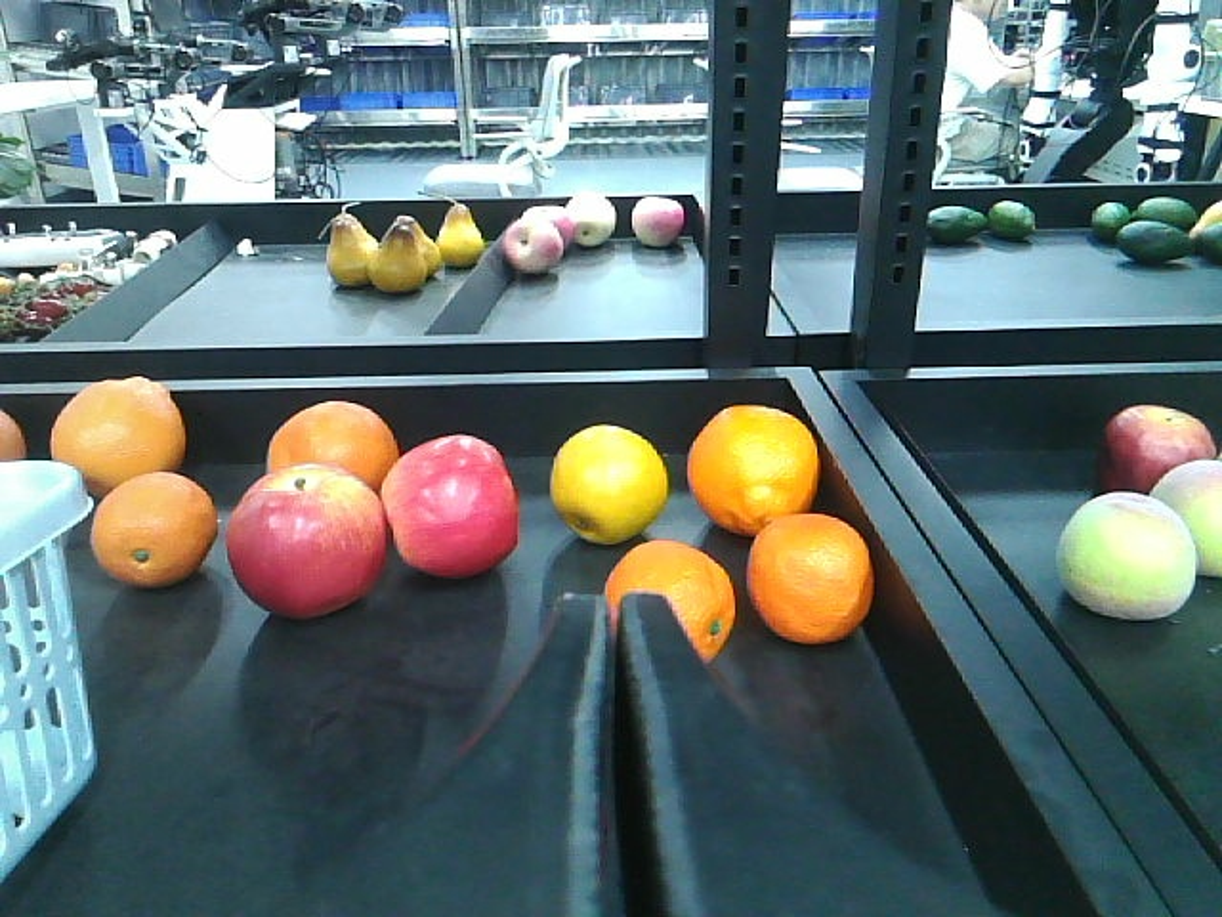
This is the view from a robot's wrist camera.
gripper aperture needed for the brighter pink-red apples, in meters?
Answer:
0.093
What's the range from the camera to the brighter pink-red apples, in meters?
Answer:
0.562
